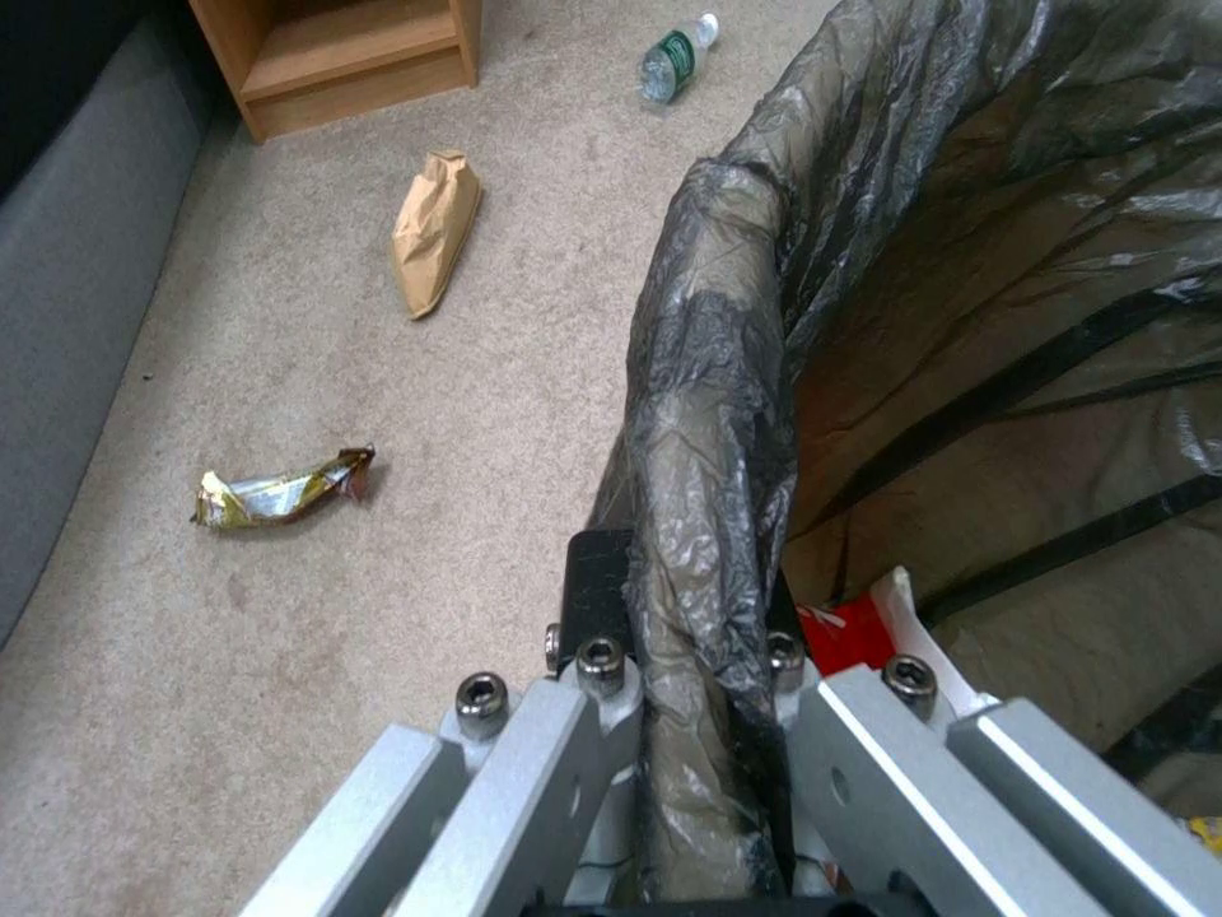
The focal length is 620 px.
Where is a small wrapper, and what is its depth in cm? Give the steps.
Pixel: (281, 498)
Edge pixels: (196, 505), (366, 477)
Size in pixels = sqrt((366 - 196)^2 + (505 - 477)^2) = 172 px
True size: about 16.3 cm
Depth = focal length * true size / size in pixels = 620 * 16.3 / 172 = 58.8 cm
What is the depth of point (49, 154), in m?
0.709
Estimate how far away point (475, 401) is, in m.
0.671
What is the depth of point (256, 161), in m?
0.989
